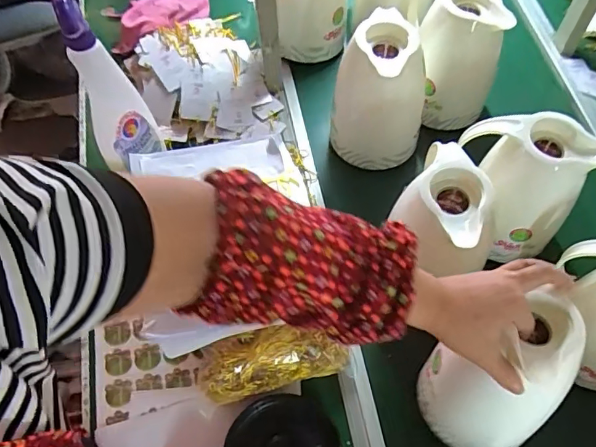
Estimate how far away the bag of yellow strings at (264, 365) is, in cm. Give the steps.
Opposite edges: (198, 383), (341, 343)
Physical size ≈ 18.3 cm
Size in pixels = √((341 - 198)² + (383 - 343)²) = 148 px
Focal length ≈ 480 px
Distance from the camera = focal length × physical size / size in pixels = 480 × 18.3 / 148 = 59.4 cm
